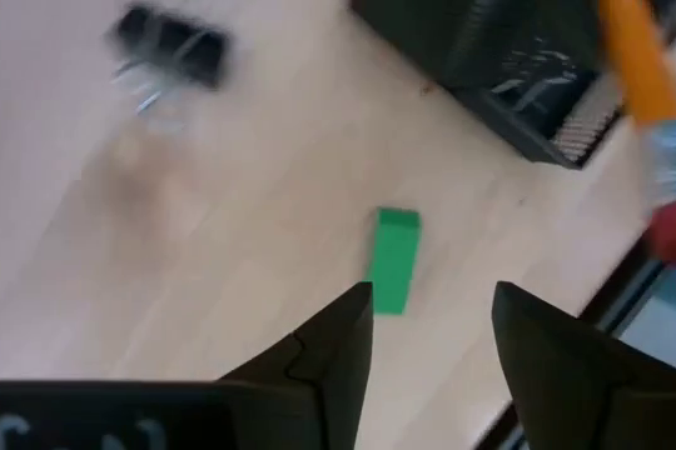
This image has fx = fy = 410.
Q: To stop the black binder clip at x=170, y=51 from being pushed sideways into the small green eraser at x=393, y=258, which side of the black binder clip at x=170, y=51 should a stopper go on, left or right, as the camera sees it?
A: Right
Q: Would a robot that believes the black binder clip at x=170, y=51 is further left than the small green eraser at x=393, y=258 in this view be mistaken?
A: No
